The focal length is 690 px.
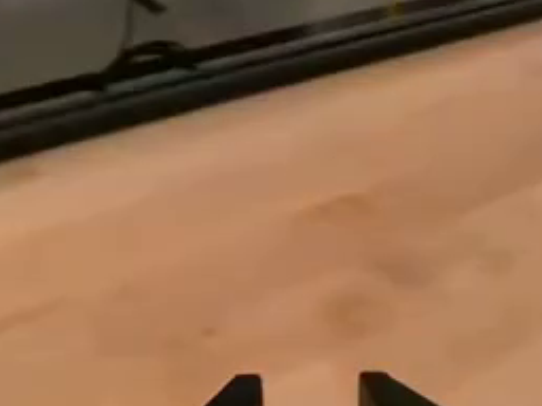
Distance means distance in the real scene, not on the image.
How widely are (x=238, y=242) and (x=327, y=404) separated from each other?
11.5 centimetres

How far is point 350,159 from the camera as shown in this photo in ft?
1.552

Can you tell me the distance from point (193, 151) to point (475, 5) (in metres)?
0.312

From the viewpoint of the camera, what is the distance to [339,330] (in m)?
0.373

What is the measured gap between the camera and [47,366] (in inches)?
13.02

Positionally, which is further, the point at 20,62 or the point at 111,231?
the point at 20,62

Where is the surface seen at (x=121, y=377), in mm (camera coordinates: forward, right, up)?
(333, -75, -87)

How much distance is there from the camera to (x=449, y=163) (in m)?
0.486

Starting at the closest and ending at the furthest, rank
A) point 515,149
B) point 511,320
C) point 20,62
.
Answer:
point 511,320 < point 515,149 < point 20,62

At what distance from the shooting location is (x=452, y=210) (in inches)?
17.83

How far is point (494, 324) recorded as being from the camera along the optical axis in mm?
391

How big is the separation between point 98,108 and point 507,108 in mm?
305

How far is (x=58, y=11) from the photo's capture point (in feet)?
6.925

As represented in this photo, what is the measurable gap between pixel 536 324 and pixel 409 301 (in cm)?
7.4

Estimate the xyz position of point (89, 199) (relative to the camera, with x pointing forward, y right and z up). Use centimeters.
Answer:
(41.4, -11.0, 0.1)

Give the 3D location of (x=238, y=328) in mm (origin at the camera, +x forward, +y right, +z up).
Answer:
(363, -18, -68)

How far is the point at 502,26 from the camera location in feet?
2.043

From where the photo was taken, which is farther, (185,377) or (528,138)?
(528,138)

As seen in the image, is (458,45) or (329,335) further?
(458,45)

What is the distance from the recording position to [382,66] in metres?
0.557

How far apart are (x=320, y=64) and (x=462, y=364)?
0.259 metres

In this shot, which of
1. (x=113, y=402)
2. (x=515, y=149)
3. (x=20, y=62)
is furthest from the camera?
(x=20, y=62)
